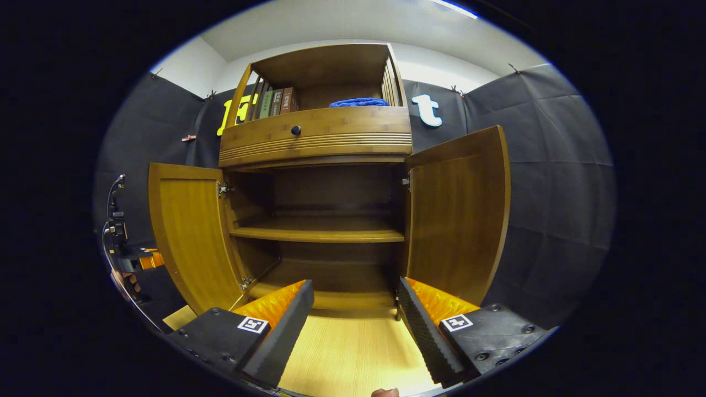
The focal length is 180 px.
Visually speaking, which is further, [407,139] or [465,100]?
[465,100]

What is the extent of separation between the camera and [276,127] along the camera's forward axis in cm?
13.4

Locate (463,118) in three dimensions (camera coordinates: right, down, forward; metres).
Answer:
(0.273, -0.238, 0.334)

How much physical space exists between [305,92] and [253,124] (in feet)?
0.619

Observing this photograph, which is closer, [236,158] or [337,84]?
[236,158]

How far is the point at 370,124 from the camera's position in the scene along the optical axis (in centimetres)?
13.6

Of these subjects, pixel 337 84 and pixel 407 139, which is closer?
pixel 407 139

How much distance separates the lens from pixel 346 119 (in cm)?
13.5

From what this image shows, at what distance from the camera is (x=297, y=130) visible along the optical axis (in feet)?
0.425

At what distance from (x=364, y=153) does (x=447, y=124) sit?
1.070 feet

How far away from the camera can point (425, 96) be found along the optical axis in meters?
0.324

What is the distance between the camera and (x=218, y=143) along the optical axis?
24.4cm

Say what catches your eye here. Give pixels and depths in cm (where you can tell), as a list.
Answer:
- pale wooden floor (353, 358)
- bare shelf (316, 235)
- blue cloth (358, 102): 16.2 cm
- dark knob (296, 130): 13.0 cm
- brown wooden shoe cabinet (316, 138): 13.6 cm

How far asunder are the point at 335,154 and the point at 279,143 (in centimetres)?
5.1

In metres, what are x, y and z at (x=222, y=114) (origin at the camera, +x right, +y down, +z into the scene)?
(-0.257, -0.194, 0.232)

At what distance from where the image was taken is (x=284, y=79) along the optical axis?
210 millimetres

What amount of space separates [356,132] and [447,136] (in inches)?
12.01

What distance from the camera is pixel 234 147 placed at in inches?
5.27
